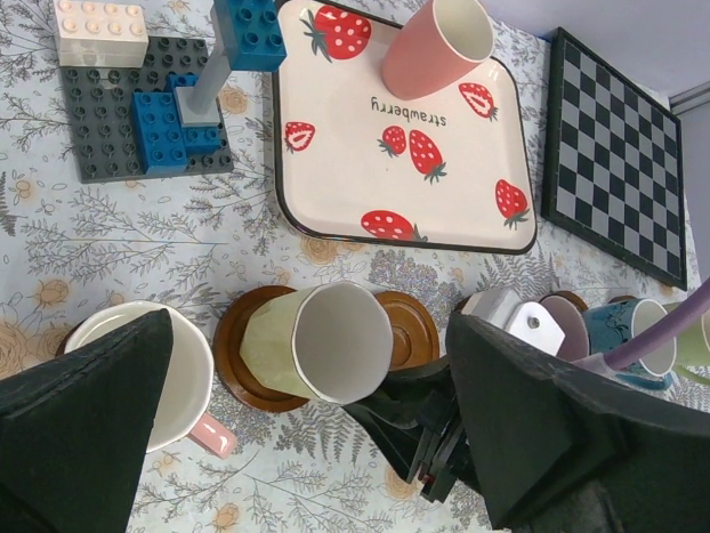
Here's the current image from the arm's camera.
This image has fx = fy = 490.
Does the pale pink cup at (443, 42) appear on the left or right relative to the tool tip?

Right.

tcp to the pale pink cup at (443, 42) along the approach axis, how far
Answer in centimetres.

37.8 centimetres.

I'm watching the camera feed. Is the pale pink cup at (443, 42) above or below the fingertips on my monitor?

Above.

